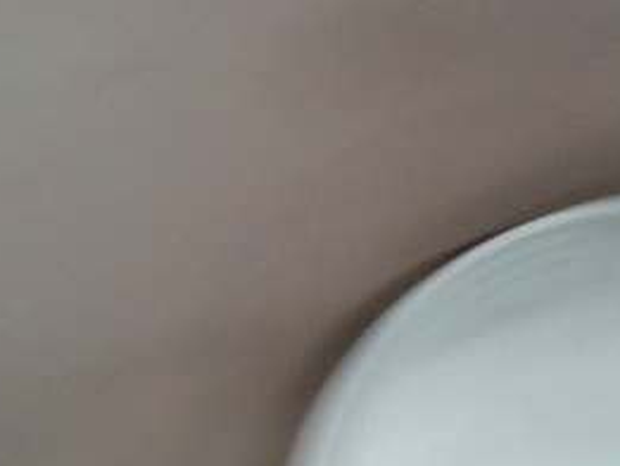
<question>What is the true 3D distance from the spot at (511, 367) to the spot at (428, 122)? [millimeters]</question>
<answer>76 mm</answer>
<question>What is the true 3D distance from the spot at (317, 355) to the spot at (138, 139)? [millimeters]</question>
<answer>80 mm</answer>
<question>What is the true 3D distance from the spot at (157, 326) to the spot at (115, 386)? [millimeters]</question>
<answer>22 mm</answer>
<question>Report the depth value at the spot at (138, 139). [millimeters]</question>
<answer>261 mm</answer>
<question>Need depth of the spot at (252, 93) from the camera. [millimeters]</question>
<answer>257 mm</answer>
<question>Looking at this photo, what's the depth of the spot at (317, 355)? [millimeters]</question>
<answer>273 mm</answer>
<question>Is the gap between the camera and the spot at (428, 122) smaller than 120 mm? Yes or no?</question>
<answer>no</answer>
